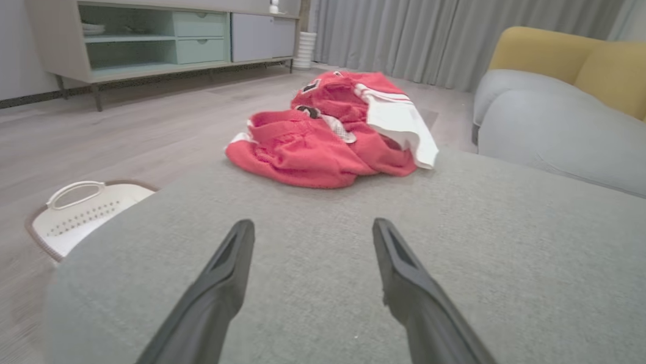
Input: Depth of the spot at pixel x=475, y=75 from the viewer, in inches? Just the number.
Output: 132.0
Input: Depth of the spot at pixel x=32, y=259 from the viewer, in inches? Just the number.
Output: 24.5
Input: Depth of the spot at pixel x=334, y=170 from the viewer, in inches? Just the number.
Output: 11.6
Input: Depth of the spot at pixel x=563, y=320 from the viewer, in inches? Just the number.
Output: 7.6
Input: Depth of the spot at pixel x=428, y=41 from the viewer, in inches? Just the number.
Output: 135.3
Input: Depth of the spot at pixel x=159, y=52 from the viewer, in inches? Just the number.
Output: 72.6
